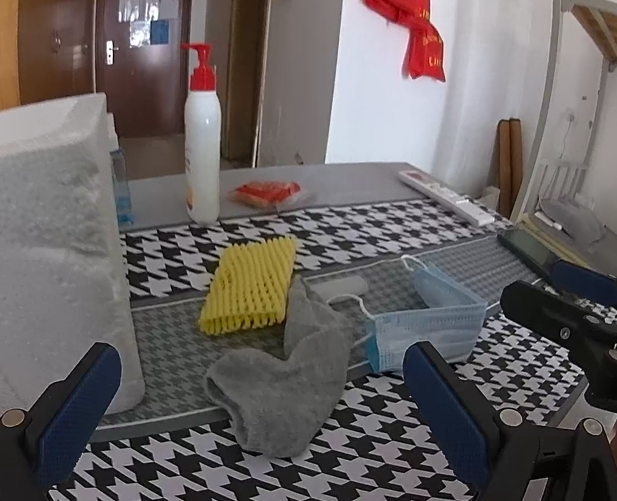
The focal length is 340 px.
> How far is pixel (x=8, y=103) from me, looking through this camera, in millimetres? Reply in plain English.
Measured from the camera, pixel (x=8, y=103) is 798 mm away.
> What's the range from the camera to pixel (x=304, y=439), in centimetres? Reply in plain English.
Along the camera's viewing axis, pixel (x=304, y=439) is 17.1 cm out.
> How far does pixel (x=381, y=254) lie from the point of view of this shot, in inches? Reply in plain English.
The camera is separated from pixel (x=381, y=254) by 14.4 in.
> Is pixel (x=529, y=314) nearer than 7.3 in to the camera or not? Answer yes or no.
yes
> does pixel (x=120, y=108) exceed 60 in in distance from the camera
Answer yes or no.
yes
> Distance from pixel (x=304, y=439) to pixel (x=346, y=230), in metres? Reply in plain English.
Pixel (x=304, y=439) lies at a distance from pixel (x=346, y=230) of about 0.266 m.
